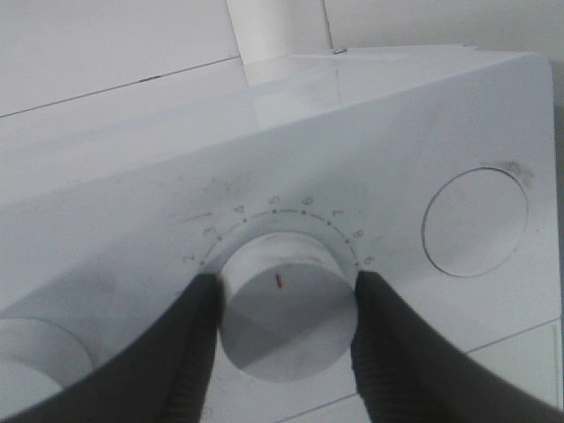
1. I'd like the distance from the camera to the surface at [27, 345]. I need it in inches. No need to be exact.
4
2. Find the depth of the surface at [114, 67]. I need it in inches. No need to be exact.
25
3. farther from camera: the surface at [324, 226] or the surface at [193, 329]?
surface at [324, 226]
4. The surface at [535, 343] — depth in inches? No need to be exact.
6
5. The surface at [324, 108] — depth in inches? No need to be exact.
5
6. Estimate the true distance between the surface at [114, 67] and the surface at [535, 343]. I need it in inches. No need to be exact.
24
